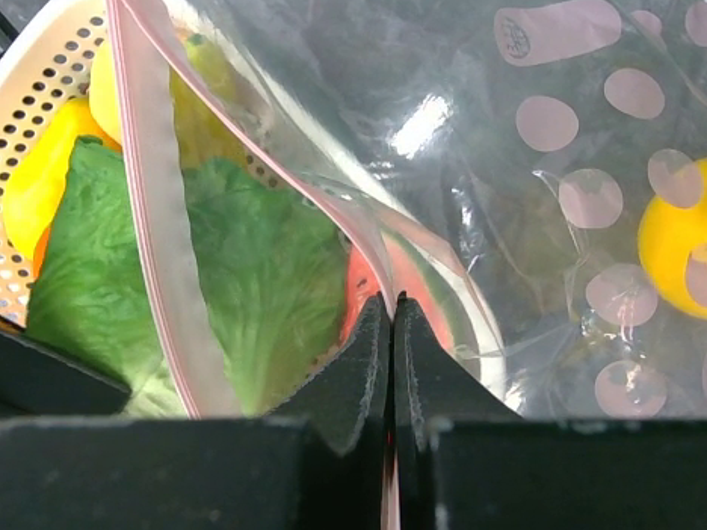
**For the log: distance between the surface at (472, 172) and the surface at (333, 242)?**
The 3D distance between the surface at (472, 172) and the surface at (333, 242) comes to 4.1 inches.

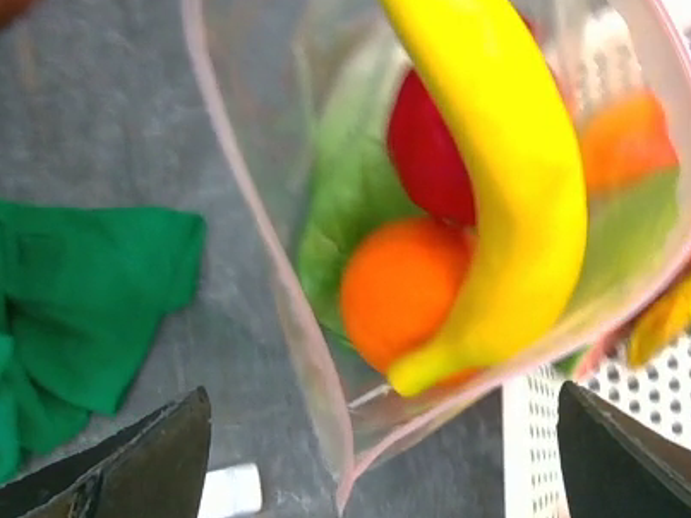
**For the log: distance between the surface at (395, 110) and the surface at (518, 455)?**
The 3D distance between the surface at (395, 110) and the surface at (518, 455) comes to 6.3 inches.

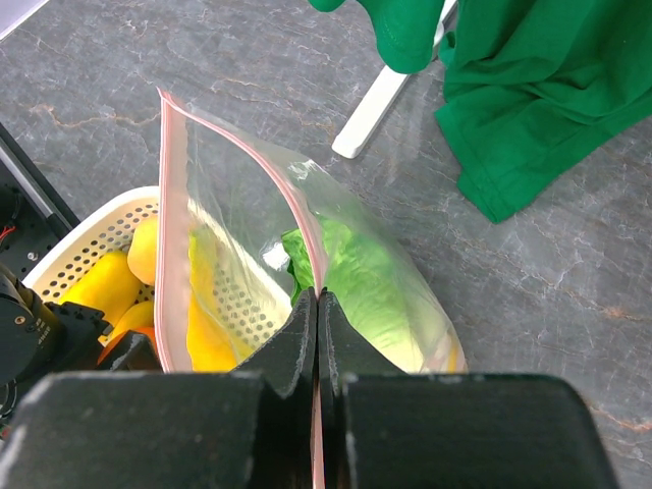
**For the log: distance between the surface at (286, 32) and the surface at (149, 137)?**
The 3D distance between the surface at (286, 32) and the surface at (149, 137) comes to 9.1 inches.

